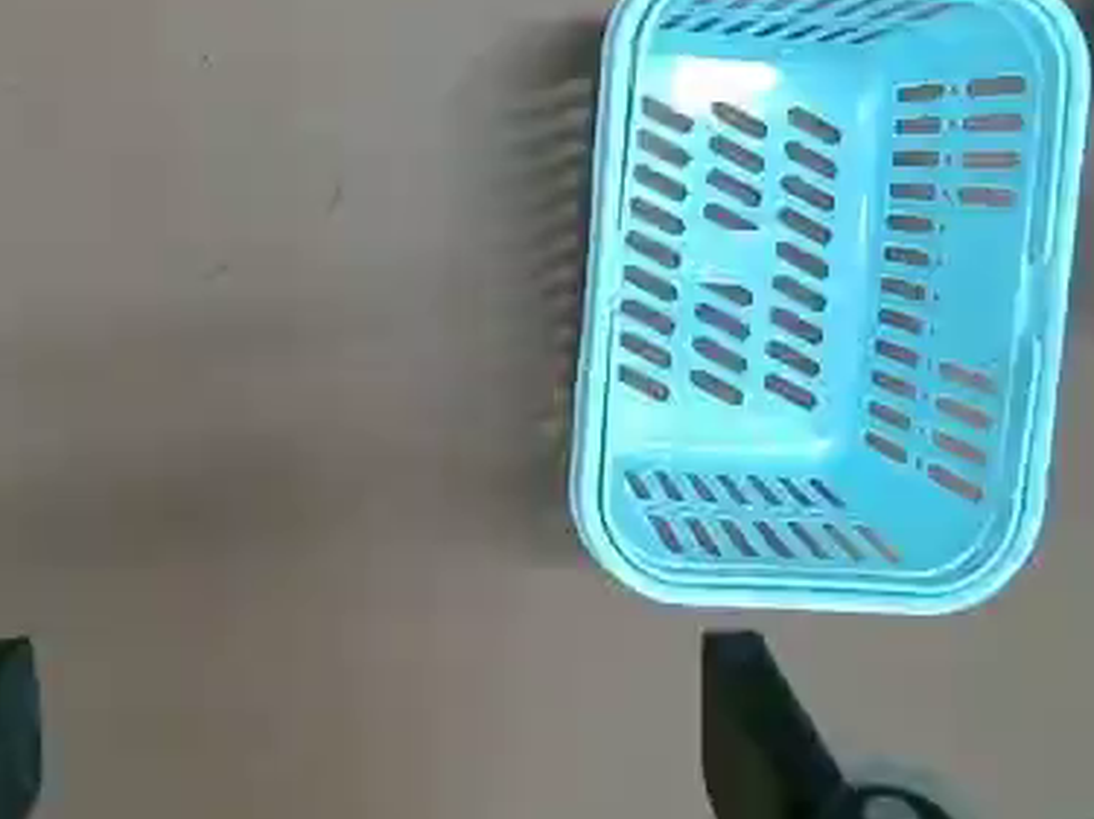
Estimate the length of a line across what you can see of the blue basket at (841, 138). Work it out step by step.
Actual size ~ 20.0 cm
Opposite edges: (589, 263), (1063, 302)
Size in pixels = sqrt((1063 - 589)**2 + (302 - 263)**2) = 476 px
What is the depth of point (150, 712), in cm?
61.8
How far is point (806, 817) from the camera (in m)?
0.103
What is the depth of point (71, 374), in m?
0.601
